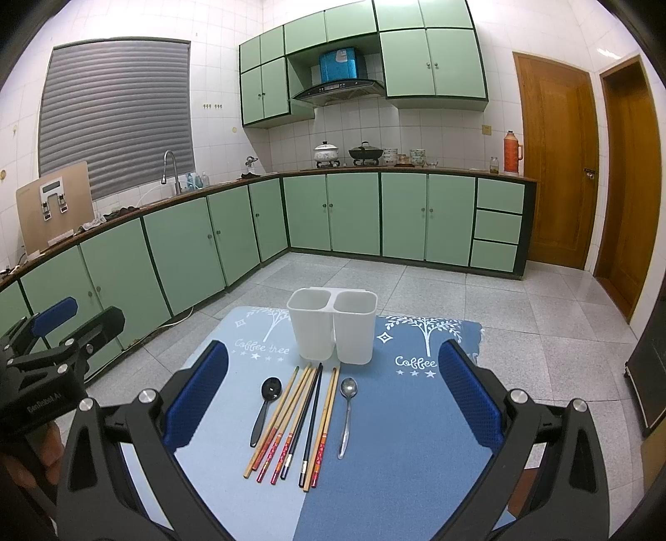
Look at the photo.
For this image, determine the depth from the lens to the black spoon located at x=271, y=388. 39.5 cm
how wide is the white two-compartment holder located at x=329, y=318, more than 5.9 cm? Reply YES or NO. YES
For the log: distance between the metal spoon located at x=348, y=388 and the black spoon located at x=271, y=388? 13.0 cm
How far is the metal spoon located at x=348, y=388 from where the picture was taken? 39.5 cm
